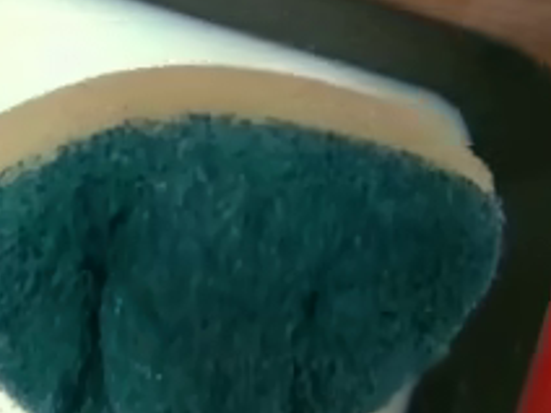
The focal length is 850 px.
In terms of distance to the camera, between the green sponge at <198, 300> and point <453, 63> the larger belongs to point <453, 63>.
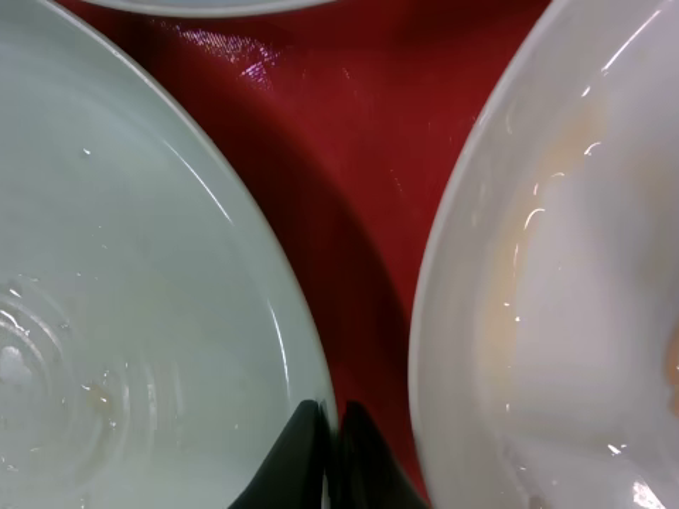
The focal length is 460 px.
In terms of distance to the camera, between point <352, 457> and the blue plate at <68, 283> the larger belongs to the blue plate at <68, 283>.
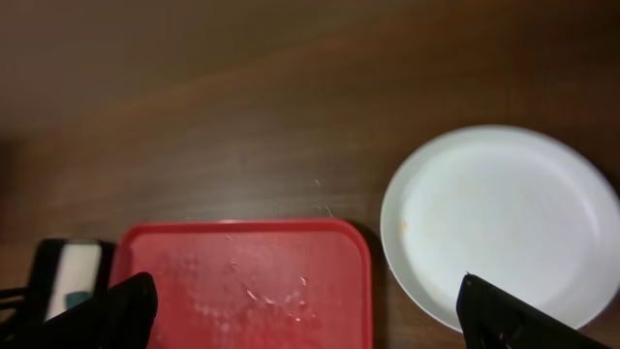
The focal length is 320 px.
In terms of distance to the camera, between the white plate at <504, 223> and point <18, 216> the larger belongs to point <18, 216>.
